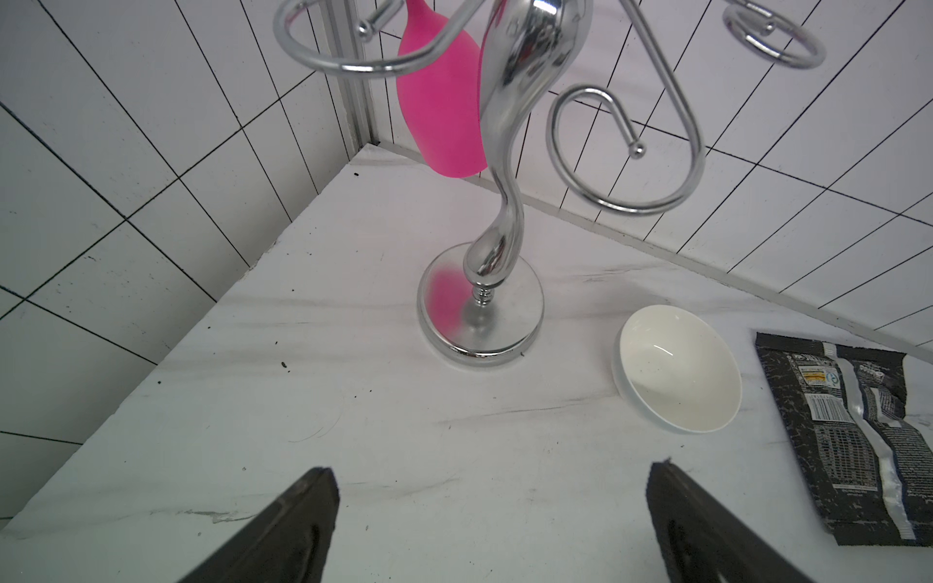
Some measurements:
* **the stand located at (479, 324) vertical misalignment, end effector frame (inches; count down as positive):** 4
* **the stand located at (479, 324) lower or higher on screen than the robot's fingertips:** higher
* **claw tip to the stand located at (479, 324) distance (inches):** 10
